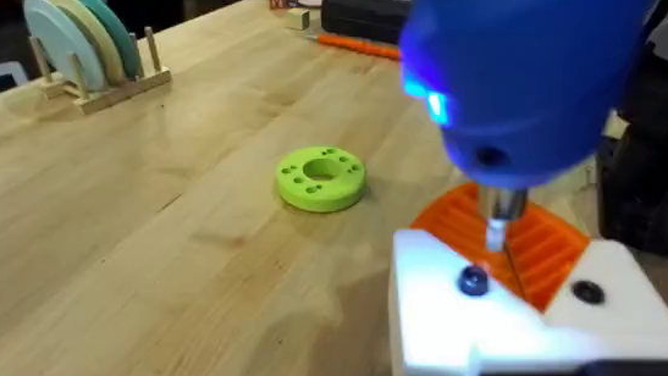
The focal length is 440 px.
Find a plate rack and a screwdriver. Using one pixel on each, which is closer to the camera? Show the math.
Plate rack: at (106, 100), depth ≈ 53.8 cm
Screwdriver: at (524, 59), depth ≈ 7.3 cm
Comparison: 7.3 < 53.8
Answer: screwdriver
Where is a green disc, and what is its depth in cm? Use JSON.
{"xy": [320, 178], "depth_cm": 45.4}
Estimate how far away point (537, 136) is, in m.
0.083
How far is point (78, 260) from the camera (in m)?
0.349
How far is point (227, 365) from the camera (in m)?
0.291
